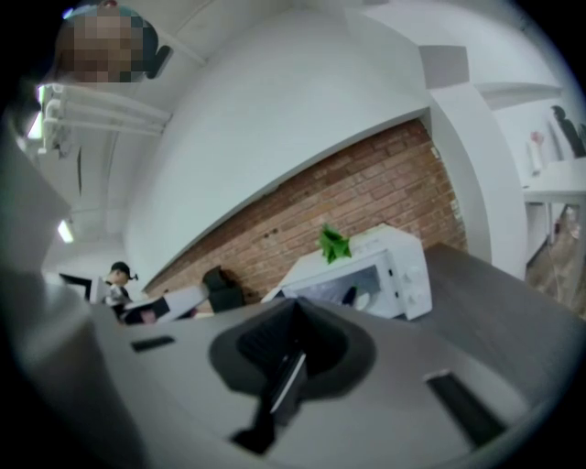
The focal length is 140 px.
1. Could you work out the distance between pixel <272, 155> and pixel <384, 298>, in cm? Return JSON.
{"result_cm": 76.0}
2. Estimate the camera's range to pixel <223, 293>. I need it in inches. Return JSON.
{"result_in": 34.5}
